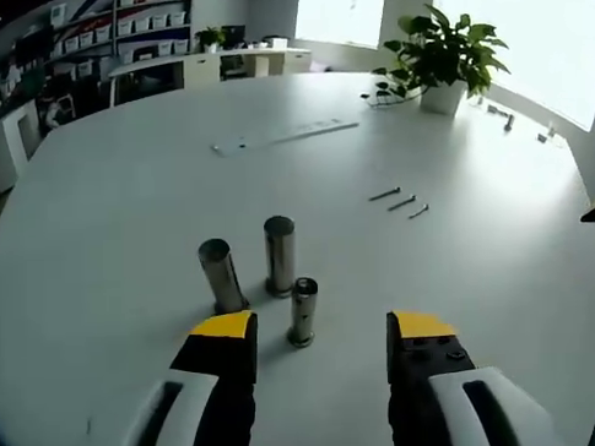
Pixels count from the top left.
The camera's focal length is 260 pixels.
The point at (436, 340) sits 8 centimeters from the camera.
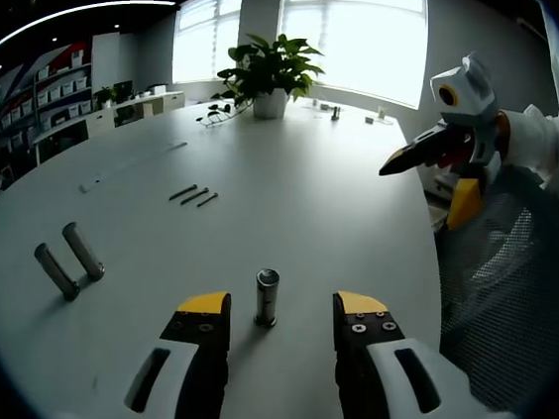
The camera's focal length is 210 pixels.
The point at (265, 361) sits 13 centimeters from the camera.
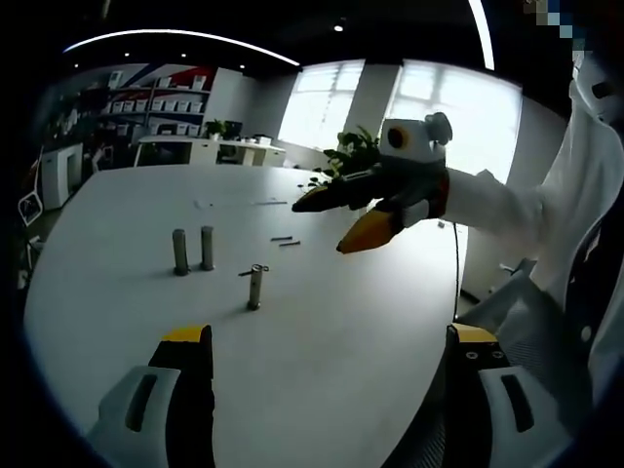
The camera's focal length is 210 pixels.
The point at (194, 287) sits 24 centimeters from the camera.
